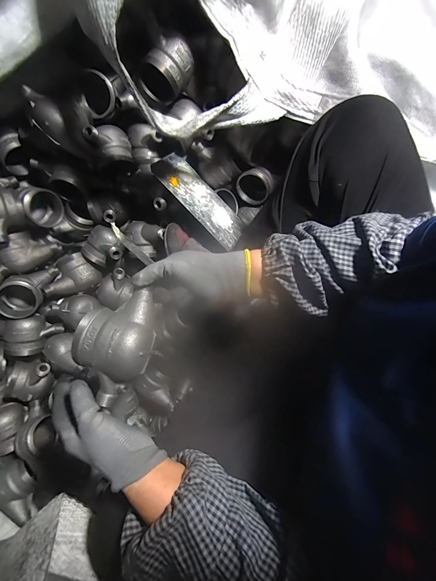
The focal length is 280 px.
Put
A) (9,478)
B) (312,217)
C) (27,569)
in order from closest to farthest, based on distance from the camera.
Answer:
(27,569)
(312,217)
(9,478)

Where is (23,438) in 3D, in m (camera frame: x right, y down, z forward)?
(-0.366, 0.280, 0.537)

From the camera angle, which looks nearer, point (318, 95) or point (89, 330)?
point (89, 330)

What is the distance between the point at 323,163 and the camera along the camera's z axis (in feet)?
1.281

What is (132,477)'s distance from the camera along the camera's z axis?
0.905 ft

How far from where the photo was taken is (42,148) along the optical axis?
57.1 centimetres

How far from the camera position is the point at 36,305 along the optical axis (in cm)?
60.2

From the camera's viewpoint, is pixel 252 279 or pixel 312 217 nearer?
pixel 252 279

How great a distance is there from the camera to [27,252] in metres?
0.584

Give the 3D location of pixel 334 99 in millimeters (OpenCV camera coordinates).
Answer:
(185, -304, 451)

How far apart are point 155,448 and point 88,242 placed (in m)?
0.468

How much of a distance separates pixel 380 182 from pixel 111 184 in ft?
1.679

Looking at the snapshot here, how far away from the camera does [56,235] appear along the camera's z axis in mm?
632

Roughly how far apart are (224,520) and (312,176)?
416 millimetres

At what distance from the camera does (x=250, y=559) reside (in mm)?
241

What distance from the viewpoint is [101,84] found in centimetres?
52.4

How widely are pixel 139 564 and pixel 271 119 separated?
23.19 inches

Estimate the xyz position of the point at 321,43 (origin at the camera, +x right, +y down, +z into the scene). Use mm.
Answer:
(162, -386, 445)

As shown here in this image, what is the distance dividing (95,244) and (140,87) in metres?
0.314

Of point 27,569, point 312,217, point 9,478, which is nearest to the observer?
point 27,569

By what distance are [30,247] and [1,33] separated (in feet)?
1.125

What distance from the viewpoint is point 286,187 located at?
437mm
